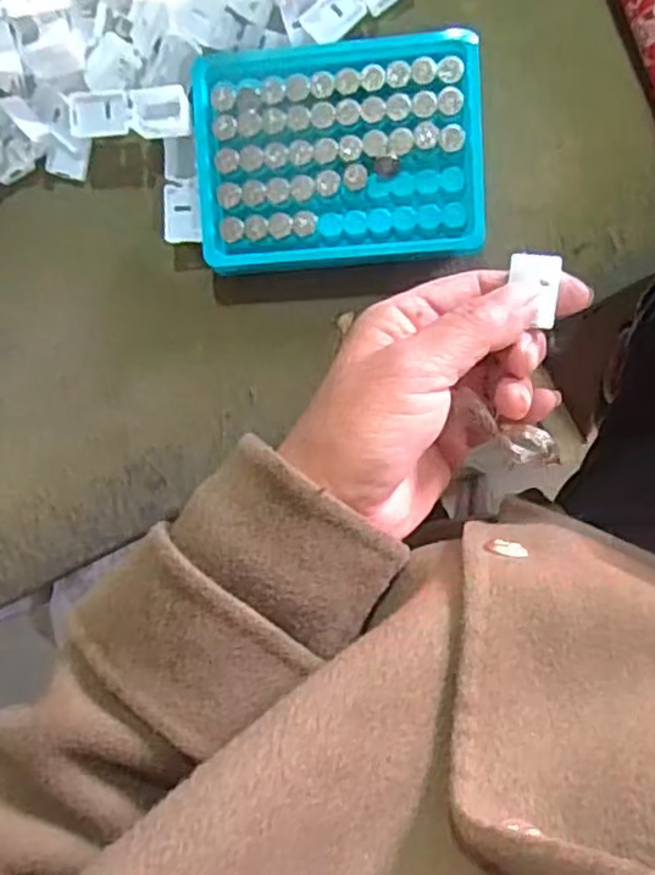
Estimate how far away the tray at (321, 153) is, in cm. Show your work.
Opposite edges: (194, 151), (484, 151)
Real size ≈ 13.3 cm
Size in pixels = 484 - 194 = 290 px
Focal length ≈ 730 px
Depth = focal length · real size / size in pixels = 730 · 13.3 / 290 = 33.5 cm
